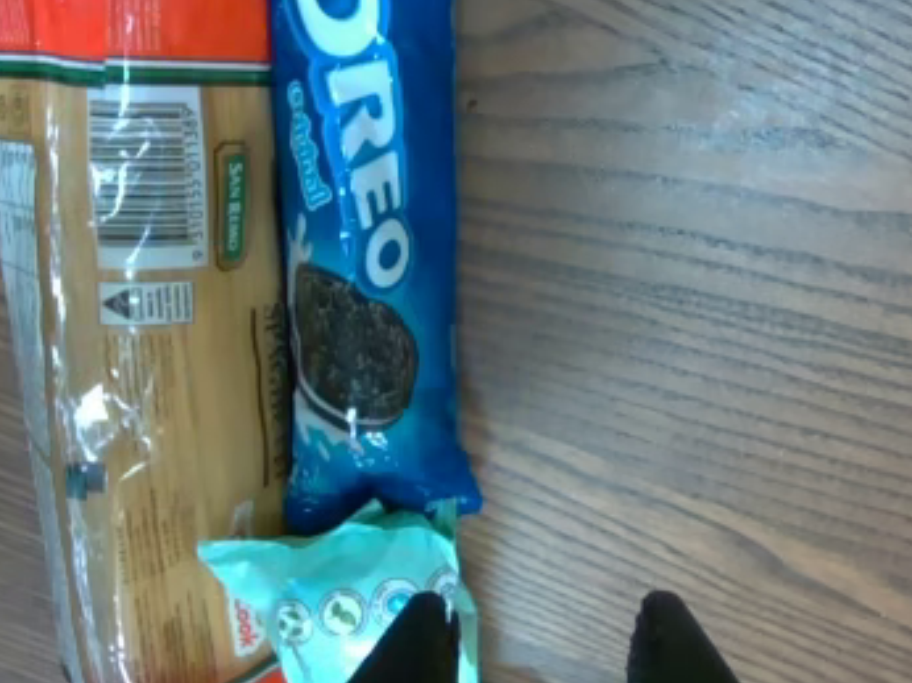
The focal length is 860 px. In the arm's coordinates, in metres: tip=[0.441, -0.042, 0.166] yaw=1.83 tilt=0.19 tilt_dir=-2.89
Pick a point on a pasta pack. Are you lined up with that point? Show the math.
Pasta pack: at (109, 336)
Where the gripper would land: (530, 300)
Offset right in the picture ≈ -0.104 m
Offset up in the picture ≈ 0.001 m
Picture right, in the arm's axes = (cos(yaw), sin(yaw)) = (cos(1.83), sin(1.83)) = (-0.256, 0.967)
Picture up, in the arm's axes = (-sin(yaw), cos(yaw)) = (-0.967, -0.256)
Move = offset right × picture right + offset up × picture up = -0.104 × (-0.256, 0.967) + 0.001 × (-0.967, -0.256) = (0.026, -0.101) m
Goal = tip + move = (0.441, -0.042) + (0.026, -0.101) = (0.467, -0.143) m
Length of the move = √(0.026² + (-0.101)²) = 0.104 m
Lined up (within 0.02 m)? 0.104 ≥ 0.02, so no
